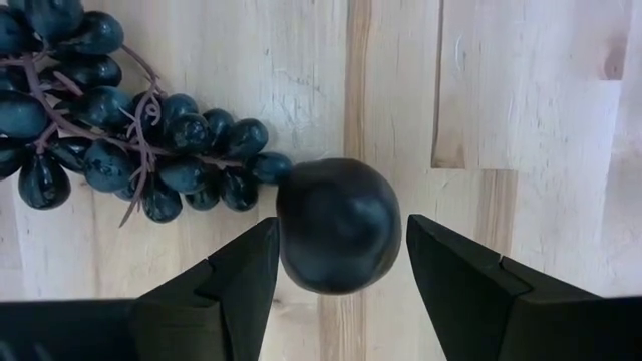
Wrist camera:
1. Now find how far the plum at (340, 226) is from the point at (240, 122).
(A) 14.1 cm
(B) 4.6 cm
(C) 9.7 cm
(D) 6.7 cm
D
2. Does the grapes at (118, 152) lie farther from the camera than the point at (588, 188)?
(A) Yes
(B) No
B
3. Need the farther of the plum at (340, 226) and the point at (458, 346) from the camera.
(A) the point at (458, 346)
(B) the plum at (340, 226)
B
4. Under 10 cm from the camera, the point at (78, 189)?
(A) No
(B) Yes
A
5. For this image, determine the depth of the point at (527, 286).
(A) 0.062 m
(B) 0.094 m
A
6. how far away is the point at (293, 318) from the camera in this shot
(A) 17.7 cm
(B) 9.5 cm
A
